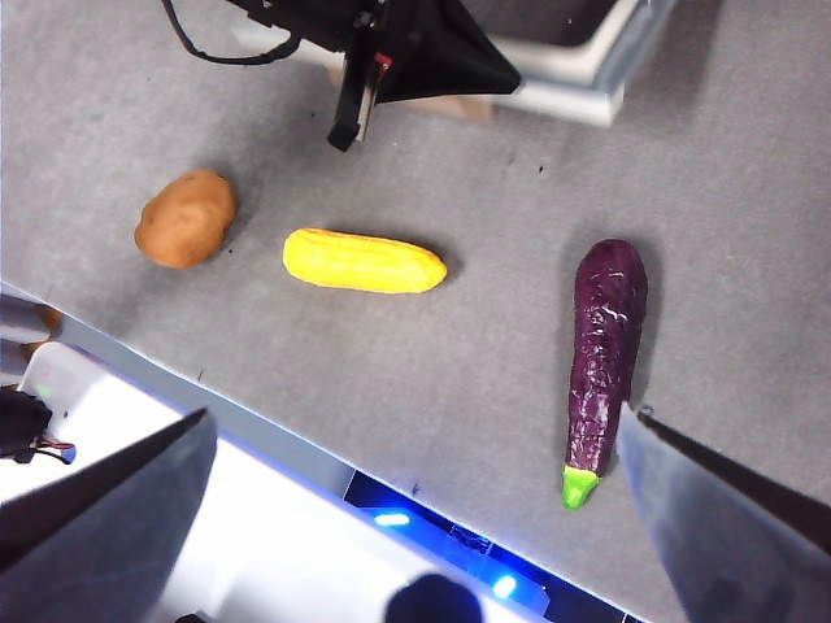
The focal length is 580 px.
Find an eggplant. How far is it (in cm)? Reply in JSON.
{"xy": [610, 284], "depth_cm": 35.5}
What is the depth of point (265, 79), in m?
0.55
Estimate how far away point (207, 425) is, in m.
0.10
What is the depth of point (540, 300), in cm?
41.1
